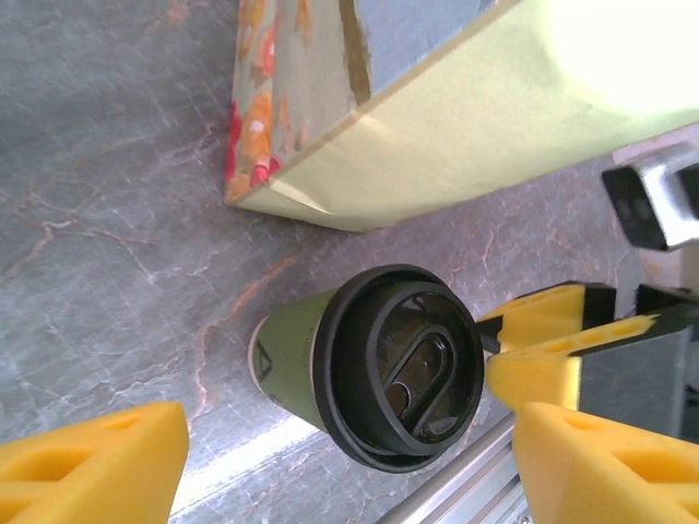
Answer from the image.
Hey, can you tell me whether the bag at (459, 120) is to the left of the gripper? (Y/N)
N
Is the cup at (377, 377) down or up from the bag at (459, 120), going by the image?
down
